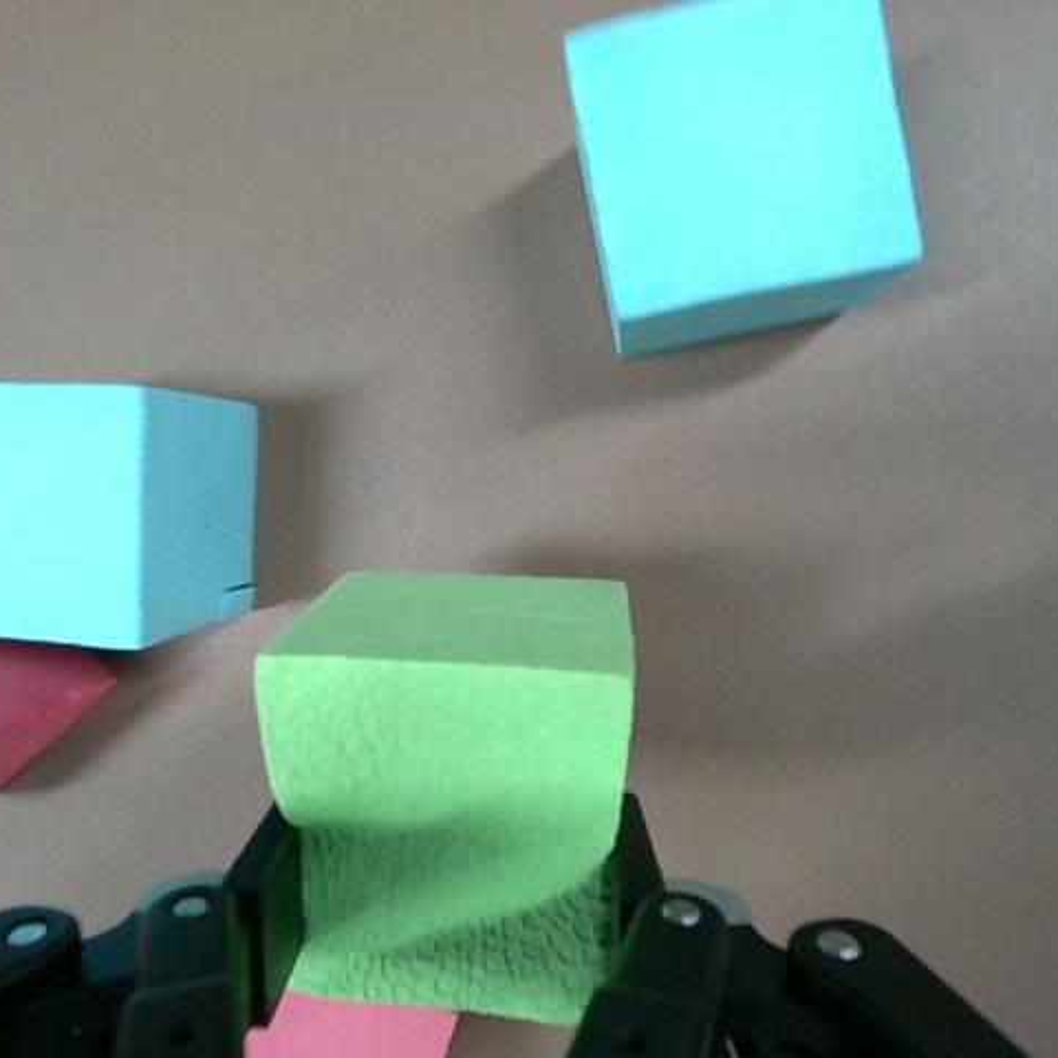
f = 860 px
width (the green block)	56 mm.
